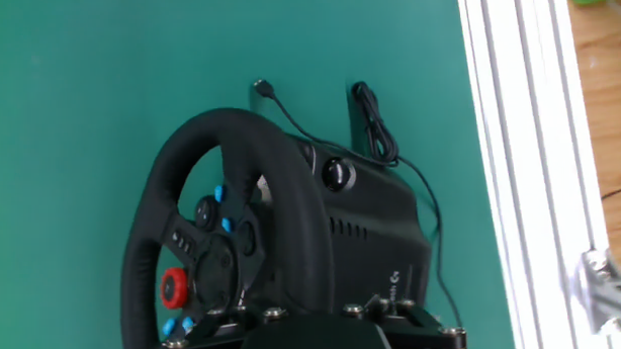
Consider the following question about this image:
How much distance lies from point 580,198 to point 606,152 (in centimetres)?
107.3

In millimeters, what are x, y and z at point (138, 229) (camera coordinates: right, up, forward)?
(-168, -53, 449)

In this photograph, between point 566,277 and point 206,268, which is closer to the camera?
point 206,268

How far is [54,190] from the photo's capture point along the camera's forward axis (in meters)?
0.55

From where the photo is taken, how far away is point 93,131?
54.9 cm

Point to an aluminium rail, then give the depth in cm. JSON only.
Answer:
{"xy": [533, 168], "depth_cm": 54.4}

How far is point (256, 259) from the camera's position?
0.34 meters

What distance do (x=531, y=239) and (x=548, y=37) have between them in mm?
242

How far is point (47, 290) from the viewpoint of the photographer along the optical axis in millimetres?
548

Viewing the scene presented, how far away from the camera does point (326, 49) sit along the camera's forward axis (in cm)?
54.6

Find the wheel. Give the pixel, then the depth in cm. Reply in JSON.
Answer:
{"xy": [256, 228], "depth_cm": 33.6}

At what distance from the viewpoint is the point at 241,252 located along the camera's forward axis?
0.35 meters

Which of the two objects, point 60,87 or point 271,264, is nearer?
point 271,264

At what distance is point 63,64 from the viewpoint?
1.805 ft

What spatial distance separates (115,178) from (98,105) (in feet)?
0.29

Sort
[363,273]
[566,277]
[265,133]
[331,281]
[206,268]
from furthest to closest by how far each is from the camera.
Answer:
[566,277] > [363,273] > [206,268] > [265,133] > [331,281]

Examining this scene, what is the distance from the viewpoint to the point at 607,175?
1.42m

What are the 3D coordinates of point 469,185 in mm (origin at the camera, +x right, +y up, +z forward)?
(190, -13, 542)

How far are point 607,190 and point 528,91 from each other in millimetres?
1118
